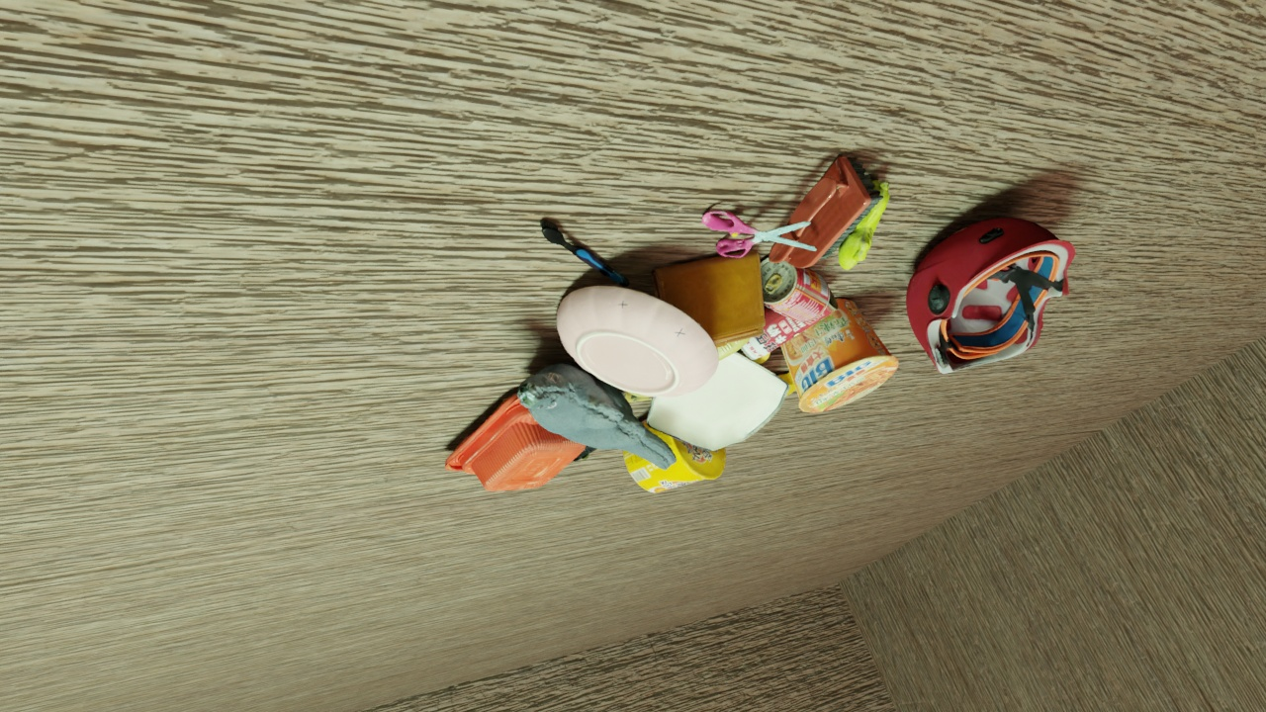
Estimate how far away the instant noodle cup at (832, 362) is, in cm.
129.1
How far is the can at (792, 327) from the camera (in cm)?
120.5
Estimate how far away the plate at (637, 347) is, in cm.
102.0
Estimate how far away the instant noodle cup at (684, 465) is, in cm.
139.3
